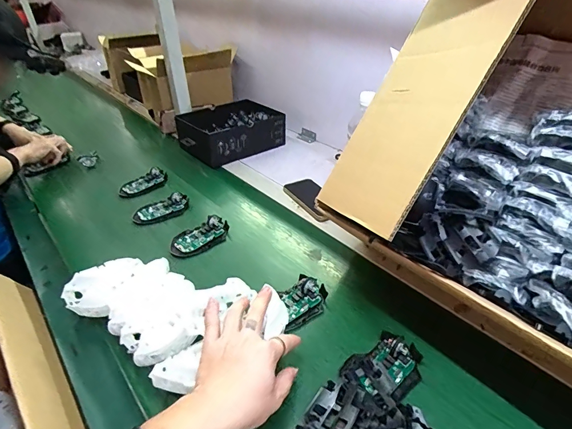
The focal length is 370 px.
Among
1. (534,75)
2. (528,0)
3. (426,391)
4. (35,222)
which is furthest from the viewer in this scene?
(35,222)

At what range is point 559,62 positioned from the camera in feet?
1.550

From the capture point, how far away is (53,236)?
72.4 centimetres

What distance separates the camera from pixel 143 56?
3.759 feet

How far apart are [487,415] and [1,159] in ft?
3.093

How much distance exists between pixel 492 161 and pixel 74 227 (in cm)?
76.2

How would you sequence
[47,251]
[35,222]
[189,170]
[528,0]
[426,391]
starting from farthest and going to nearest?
[189,170]
[35,222]
[47,251]
[426,391]
[528,0]

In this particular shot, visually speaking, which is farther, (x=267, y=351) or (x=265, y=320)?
(x=265, y=320)

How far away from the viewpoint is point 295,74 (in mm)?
1102

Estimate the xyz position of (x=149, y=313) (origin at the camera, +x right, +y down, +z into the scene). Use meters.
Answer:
(-0.174, 0.127, 0.474)

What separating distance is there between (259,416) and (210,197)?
0.519 meters

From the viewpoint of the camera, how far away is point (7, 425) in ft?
2.170

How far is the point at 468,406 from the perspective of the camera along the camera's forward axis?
1.393ft

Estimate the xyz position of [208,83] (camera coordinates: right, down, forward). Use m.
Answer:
(-0.215, -0.365, 1.029)

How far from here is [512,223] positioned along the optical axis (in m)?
0.416

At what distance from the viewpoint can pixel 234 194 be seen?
810 millimetres

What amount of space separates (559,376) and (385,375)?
220 millimetres

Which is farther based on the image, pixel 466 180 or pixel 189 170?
pixel 189 170

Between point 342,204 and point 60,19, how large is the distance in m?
2.151

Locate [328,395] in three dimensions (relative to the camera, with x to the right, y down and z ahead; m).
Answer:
(0.049, 0.207, 0.423)

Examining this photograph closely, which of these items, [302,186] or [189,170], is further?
[189,170]

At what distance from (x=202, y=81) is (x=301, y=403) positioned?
862 millimetres

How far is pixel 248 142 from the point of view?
0.936 meters
